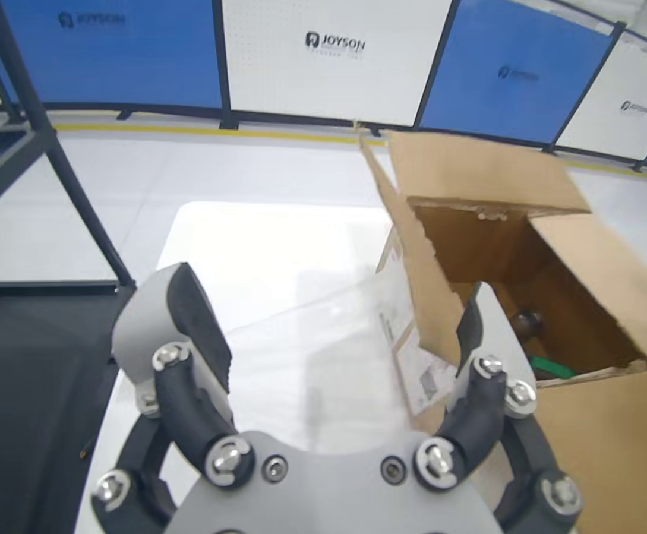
Operator: Please report the distance between the lens and the box at column 480, row 170. Report lengths in m. Answer in JSON.
Robot: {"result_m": 0.38}
Operator: Find the depth of pixel column 259, row 138. Report lengths in m. Answer in JSON.
Robot: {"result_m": 2.09}
Operator: What's the as-the-crow-flies distance from pixel column 547, row 338 to the box at column 480, row 170? Report lengths in m. Answer in JSON.
Robot: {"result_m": 0.27}
Operator: How far off is pixel column 448, row 113 from whoever took this picture? Report lengths in m. Answer in JSON.
Robot: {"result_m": 2.22}
